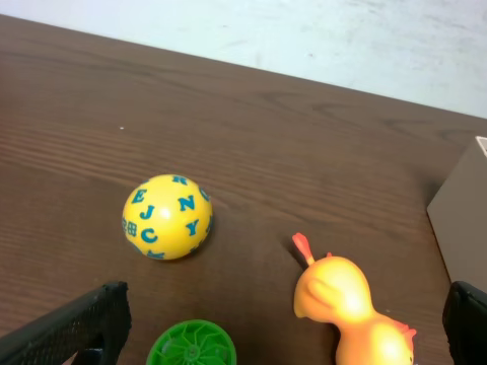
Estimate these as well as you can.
Would tapping the yellow ball @ (168, 207) from the left move it closer to the middle of the image?
A. yes
B. no
Answer:
A
If the gripper's shell got scuffed by the green round toy @ (195, 343), which side, left or right in the camera's view, would the scuff most likely be on?
A. right
B. left
Answer:
B
